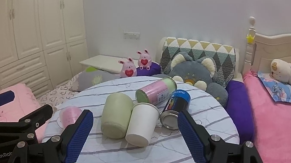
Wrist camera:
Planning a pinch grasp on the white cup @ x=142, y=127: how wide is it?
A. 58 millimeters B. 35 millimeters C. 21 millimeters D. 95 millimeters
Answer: A
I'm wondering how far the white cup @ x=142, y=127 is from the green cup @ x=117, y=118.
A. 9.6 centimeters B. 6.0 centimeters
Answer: B
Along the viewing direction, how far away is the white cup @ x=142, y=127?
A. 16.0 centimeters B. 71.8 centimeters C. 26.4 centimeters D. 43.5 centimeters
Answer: C
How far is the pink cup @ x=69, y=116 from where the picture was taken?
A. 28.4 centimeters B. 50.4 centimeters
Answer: A
